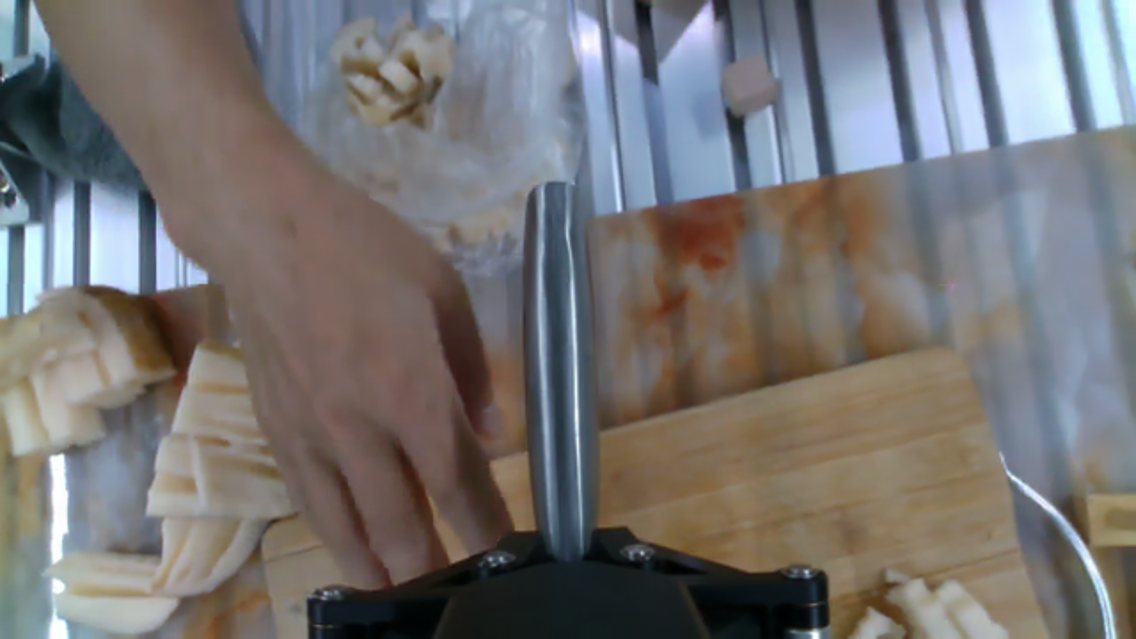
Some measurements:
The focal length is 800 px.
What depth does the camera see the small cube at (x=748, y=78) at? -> Approx. 0.391 metres.
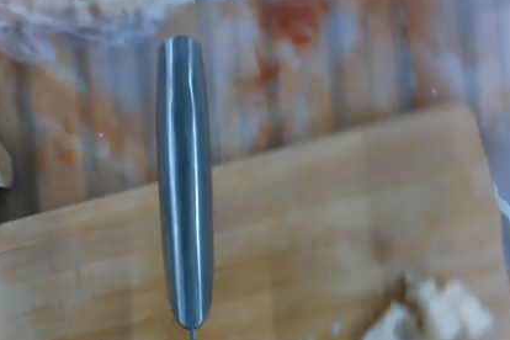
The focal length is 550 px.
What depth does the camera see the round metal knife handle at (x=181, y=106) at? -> Approx. 0.159 metres.
